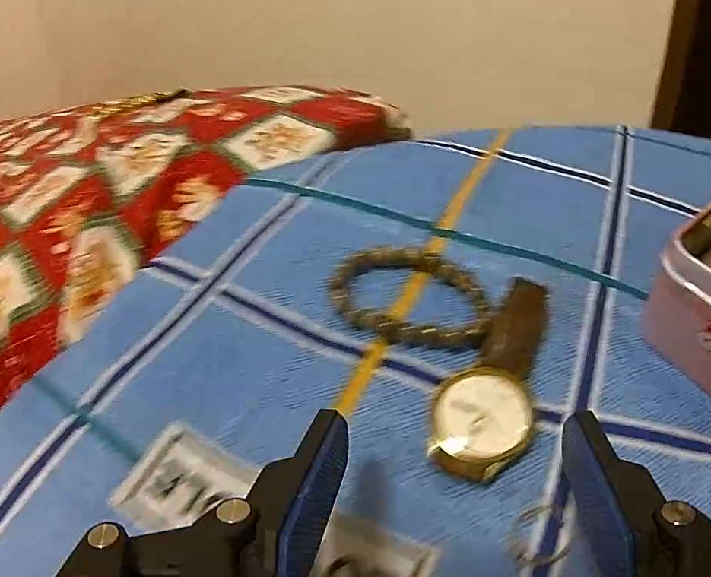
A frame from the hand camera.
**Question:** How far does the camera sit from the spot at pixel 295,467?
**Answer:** 9.5cm

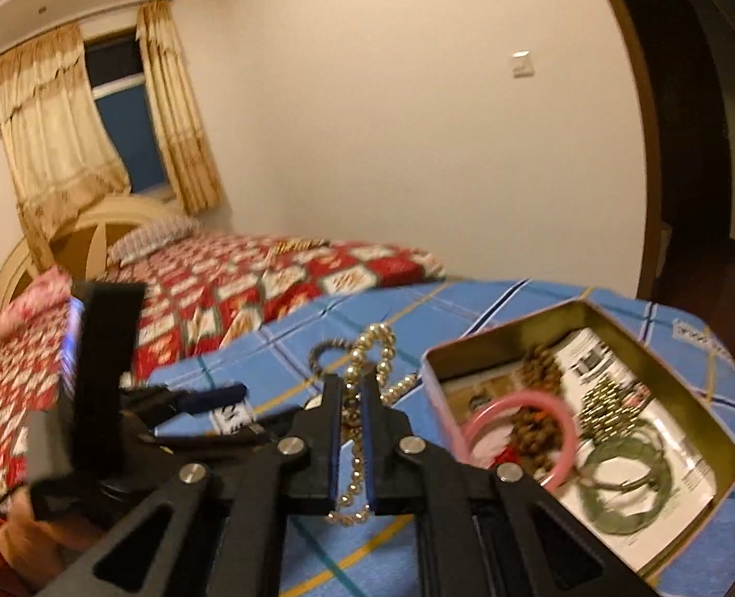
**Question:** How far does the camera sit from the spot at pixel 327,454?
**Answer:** 7.7cm

